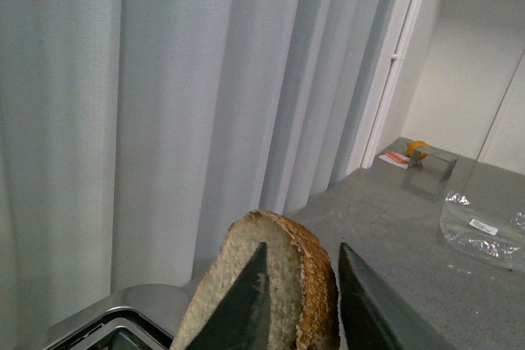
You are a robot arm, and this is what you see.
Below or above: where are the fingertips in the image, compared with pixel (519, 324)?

above

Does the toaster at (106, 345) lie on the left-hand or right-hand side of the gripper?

left

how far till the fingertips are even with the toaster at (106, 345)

approximately 65 millimeters

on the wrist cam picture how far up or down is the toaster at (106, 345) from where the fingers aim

144 millimeters down

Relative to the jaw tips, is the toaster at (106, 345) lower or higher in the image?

lower

